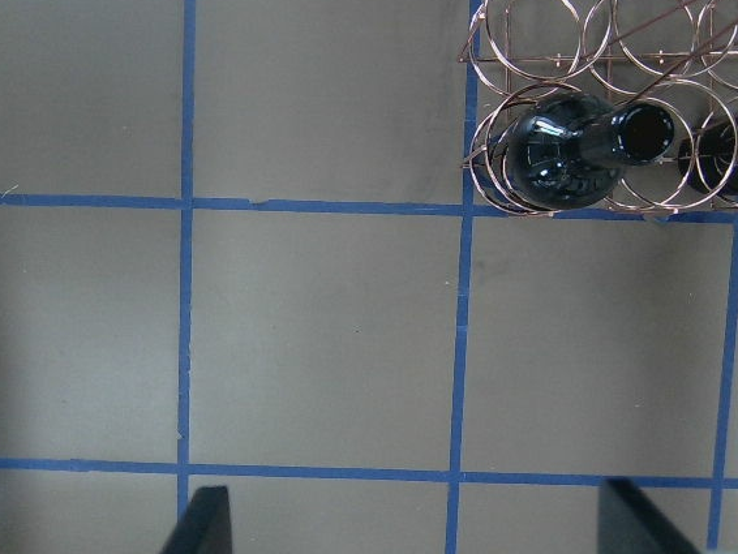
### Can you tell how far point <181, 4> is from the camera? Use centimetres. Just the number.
50.7

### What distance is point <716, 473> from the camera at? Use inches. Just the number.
21.4

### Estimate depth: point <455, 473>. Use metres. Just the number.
0.545

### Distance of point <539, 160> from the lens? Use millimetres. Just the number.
353

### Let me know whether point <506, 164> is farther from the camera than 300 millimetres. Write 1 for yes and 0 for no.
1

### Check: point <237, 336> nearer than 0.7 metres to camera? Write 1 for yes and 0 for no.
1

